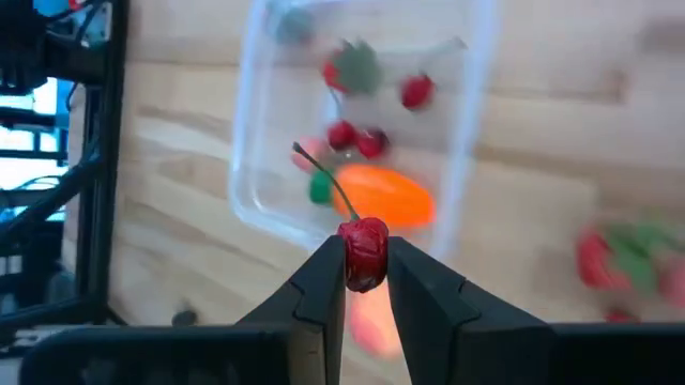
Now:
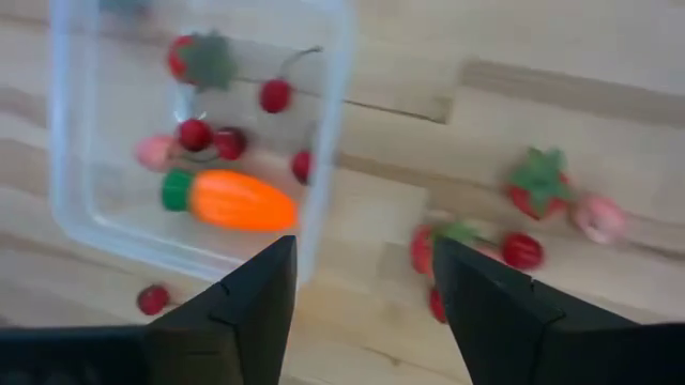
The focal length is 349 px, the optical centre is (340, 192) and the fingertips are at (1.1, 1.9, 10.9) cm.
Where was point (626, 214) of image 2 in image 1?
out of view
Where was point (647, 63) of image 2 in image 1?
out of view
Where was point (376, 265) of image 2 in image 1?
[530, 273]
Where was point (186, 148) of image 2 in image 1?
[333, 147]
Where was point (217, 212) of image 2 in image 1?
[358, 204]
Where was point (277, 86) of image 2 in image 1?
[418, 81]
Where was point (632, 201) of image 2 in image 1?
out of view
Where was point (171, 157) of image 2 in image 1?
[319, 156]
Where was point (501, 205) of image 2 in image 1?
out of view
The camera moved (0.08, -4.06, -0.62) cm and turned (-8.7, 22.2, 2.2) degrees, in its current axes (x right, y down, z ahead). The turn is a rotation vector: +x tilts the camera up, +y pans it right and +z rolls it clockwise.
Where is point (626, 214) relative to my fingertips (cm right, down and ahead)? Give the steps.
Same point in image 1: out of view, so can't triangulate
Depth by eye ≈ 21.4 cm
Right of the camera ≈ 17.8 cm
Down from the camera ≈ 1.3 cm
Offset = (right, down, depth) − fingertips = (17.8, 1.3, 21.4) − (1.1, 1.9, 10.9) = (16.7, -0.6, 10.5) cm
Between the fingers? no
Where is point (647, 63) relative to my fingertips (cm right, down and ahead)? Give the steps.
Same point in image 1: out of view, so can't triangulate
Depth by eye ≈ 19.8 cm
Right of the camera ≈ 17.6 cm
Down from the camera ≈ -7.4 cm
Offset = (right, down, depth) − fingertips = (17.6, -7.4, 19.8) − (1.1, 1.9, 10.9) = (16.5, -9.3, 8.9) cm
Between the fingers? no
